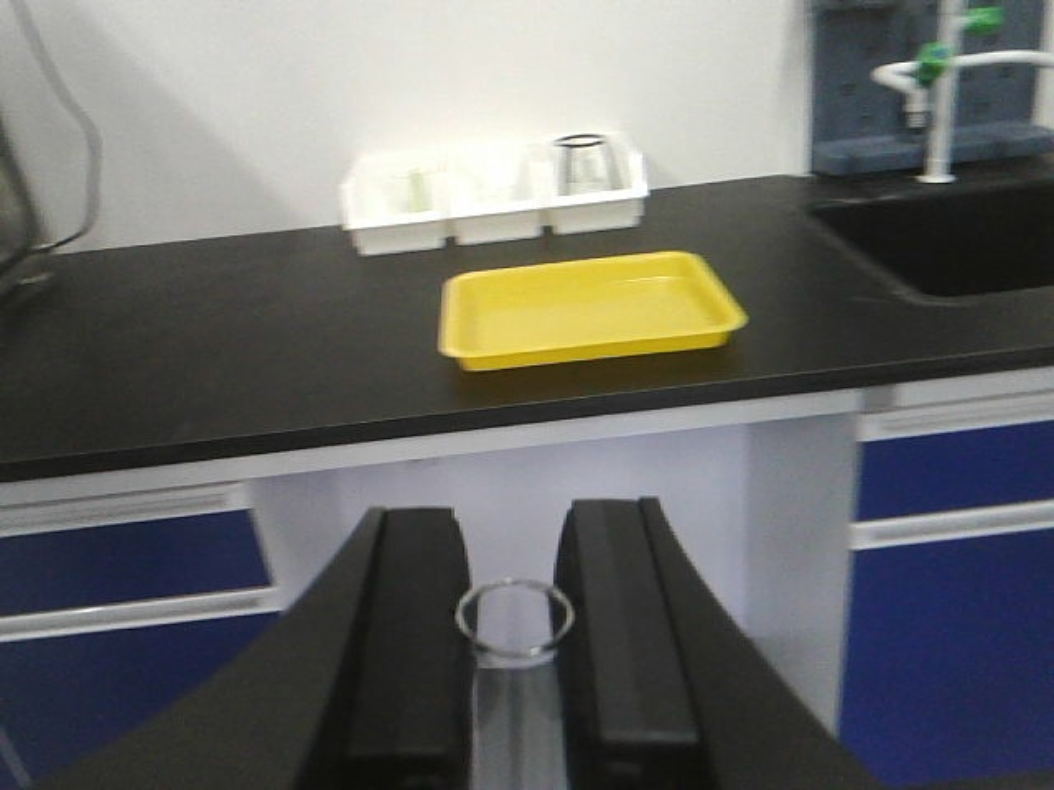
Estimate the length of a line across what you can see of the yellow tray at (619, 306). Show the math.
Real size ≈ 33.2 cm
Endpoints: (442, 324), (729, 295)
Size in the image = √((729 − 442)² + (324 − 295)²) = 288 px
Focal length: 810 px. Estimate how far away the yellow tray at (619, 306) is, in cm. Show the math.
Depth = focal length × real size ÷ size in the image = 810 × 33.2 ÷ 288 = 93.4 cm
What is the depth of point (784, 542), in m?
1.17
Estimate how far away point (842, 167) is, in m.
1.38
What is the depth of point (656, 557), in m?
0.10
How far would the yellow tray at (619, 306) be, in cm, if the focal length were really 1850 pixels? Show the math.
Depth = focal length × real size ÷ size in the image = 1850 × 33.2 ÷ 288 = 213.3 cm
